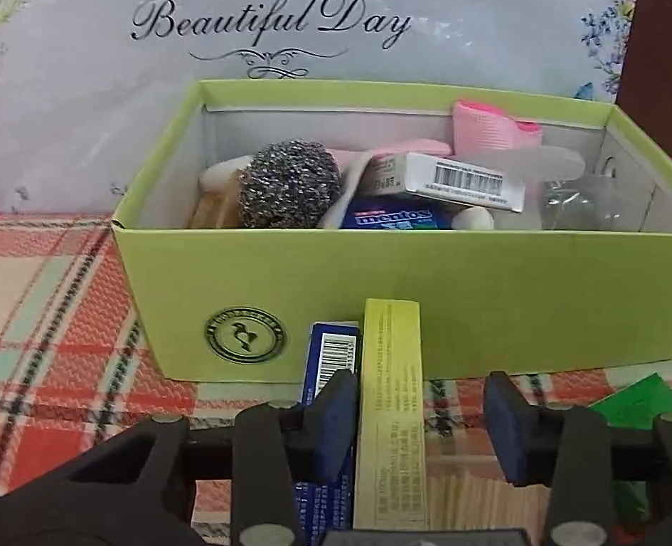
[request] From the surface at (37, 222), how far is the surface at (82, 319), in inches?
[reply] 5 inches
[request] Figure out whether the surface at (188, 380) or the surface at (37, 222) is nearer the camera.
[reply] the surface at (188, 380)
[request] Depth estimate for the surface at (155, 248), please. (Unit: inches)
[reply] 8 inches
